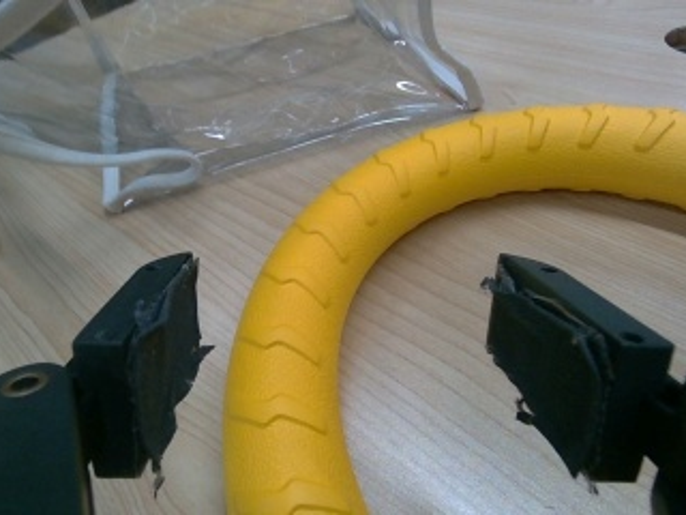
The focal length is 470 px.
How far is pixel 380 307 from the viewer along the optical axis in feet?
0.70

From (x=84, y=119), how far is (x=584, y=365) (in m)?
0.39

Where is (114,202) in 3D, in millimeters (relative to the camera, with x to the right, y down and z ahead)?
(-138, -33, 270)

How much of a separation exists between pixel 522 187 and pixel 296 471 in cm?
17.8

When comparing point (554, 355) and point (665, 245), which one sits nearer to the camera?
point (554, 355)

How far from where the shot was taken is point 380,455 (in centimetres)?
17.0

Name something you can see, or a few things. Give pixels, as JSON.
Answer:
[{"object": "yellow ring", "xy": [333, 290]}]

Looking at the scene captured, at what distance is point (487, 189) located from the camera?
23.5cm

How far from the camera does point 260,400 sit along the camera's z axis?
14.6cm

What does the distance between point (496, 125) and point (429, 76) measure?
0.383 ft

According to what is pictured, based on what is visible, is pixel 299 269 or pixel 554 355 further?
pixel 299 269

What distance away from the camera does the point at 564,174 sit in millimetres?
234

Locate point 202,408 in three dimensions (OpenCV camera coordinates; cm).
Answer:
(-5.8, 6.2, 18.6)

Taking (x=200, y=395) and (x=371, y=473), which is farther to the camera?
(x=200, y=395)

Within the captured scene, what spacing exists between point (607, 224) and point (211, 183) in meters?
0.22

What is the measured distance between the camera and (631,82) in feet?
1.03

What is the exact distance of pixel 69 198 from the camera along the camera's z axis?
288mm

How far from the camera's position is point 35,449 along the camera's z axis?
0.05 m
